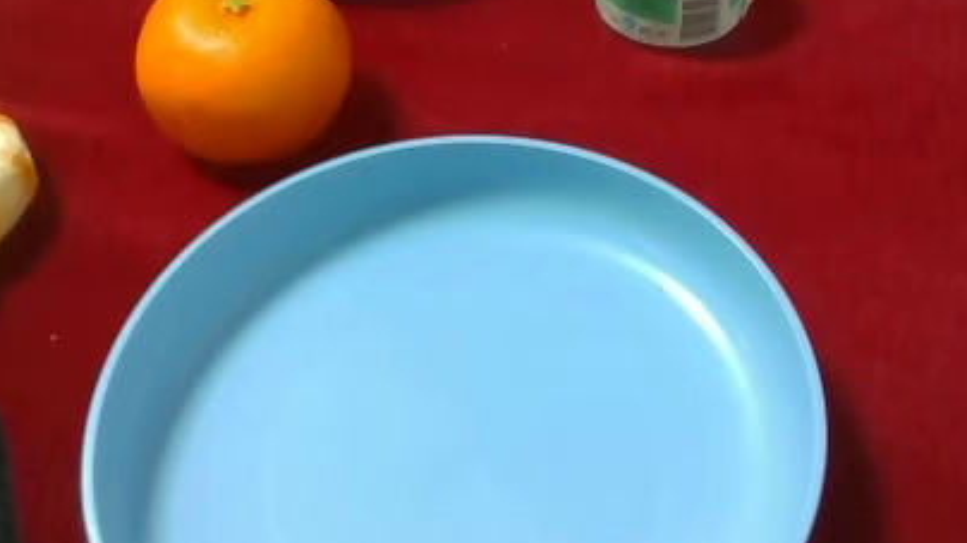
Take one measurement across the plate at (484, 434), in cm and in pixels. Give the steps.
Real span ≈ 19.3 cm
Opposite edges: (89, 415), (826, 415)
Span in pixels = 826 - 89 = 737 px
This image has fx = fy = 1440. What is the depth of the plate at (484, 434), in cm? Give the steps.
Distance from the camera = focal length × real span / span in pixels = 1440 × 19.3 / 737 = 37.7 cm
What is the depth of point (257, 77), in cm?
45.8
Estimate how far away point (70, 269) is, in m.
0.467
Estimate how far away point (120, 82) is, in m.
0.532
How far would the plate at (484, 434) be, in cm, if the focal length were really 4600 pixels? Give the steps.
Distance from the camera = focal length × real span / span in pixels = 4600 × 19.3 / 737 = 120.5 cm
